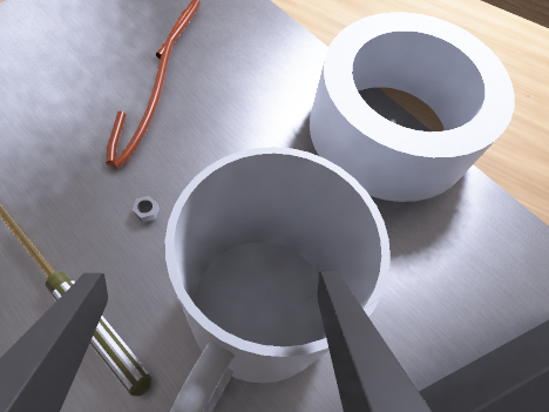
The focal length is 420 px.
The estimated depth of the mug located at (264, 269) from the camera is 9.1 inches.
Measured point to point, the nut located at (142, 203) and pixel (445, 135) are 6.8 inches apart.
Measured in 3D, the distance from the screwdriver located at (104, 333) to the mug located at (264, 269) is 3.5 inches.
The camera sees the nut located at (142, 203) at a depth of 9.6 inches.
